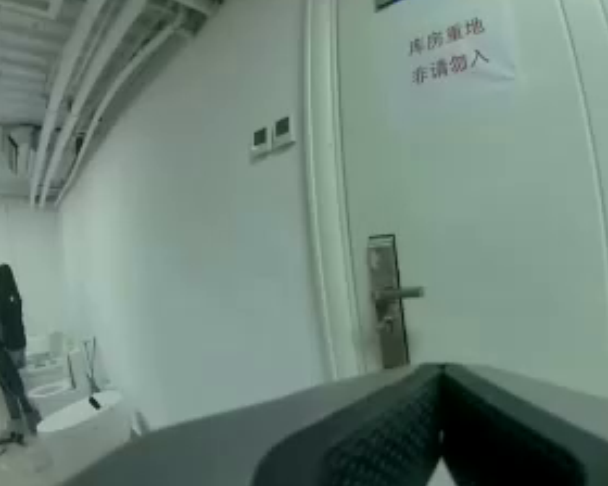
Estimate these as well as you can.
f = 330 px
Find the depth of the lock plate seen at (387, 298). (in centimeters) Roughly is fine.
Approx. 72 cm
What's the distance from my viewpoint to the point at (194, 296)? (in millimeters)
Approx. 1419 mm
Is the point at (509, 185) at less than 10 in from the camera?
No
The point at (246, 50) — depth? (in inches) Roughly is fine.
Approx. 45 in
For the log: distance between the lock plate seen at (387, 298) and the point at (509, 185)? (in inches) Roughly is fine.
Approx. 14 in
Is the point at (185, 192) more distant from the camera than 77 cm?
Yes
